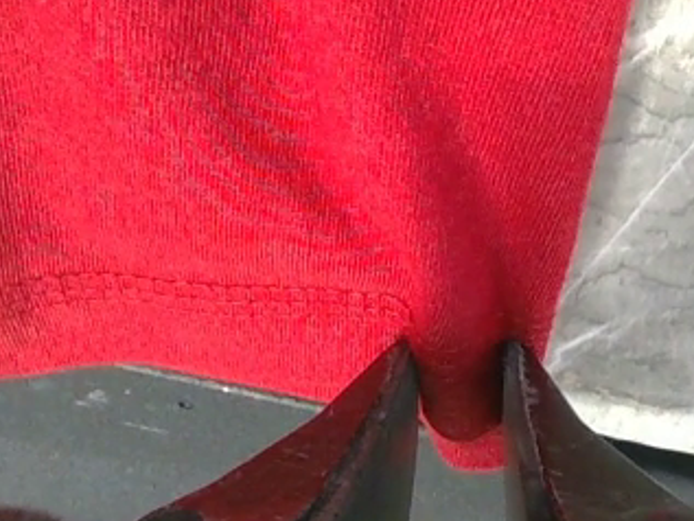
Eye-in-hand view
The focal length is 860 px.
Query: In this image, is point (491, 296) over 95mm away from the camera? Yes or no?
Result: yes
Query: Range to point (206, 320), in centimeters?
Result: 15.5cm
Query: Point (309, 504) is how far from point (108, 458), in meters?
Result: 0.130m
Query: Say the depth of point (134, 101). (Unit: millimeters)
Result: 132mm
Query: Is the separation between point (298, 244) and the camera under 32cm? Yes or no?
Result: yes
